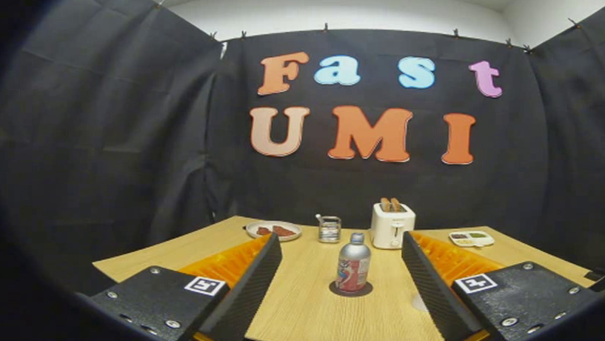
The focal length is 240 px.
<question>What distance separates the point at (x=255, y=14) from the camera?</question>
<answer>About 143.6 centimetres.</answer>
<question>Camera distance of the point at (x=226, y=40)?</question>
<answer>Looks like 133.6 centimetres.</answer>
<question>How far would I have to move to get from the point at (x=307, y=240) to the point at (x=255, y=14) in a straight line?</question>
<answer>Best guess: 176.0 centimetres.</answer>
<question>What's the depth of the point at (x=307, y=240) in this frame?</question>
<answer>90.5 centimetres, roughly.</answer>
